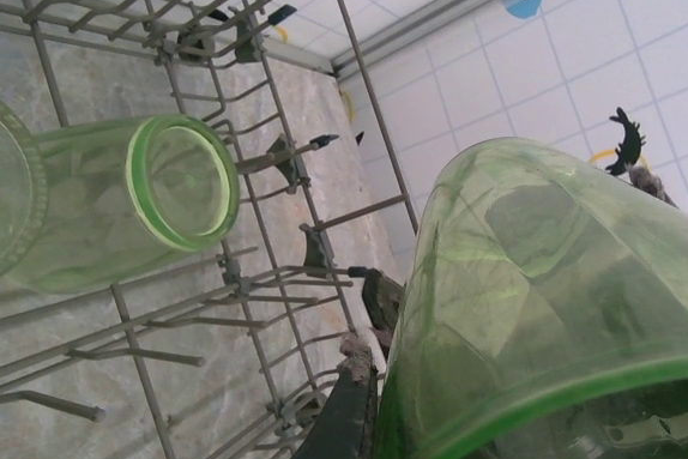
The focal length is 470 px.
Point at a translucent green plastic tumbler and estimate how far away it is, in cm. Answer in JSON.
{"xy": [145, 189], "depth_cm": 19.1}
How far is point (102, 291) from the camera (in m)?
0.293
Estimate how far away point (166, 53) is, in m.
0.358
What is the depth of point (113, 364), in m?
0.285
